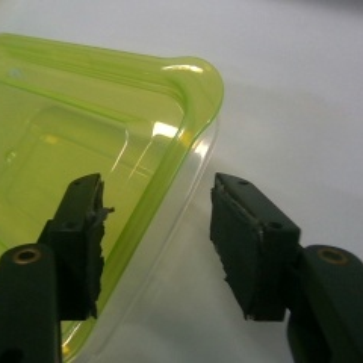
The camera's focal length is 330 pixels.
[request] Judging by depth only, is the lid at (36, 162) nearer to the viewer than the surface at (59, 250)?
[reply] no
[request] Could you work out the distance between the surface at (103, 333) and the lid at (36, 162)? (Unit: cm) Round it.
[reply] around 10 cm
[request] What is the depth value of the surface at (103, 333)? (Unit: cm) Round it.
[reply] around 14 cm
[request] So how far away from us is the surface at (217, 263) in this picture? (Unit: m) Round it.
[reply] around 0.14 m
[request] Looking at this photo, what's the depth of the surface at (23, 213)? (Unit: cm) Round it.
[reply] around 18 cm
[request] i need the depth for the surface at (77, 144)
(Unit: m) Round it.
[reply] around 0.18 m
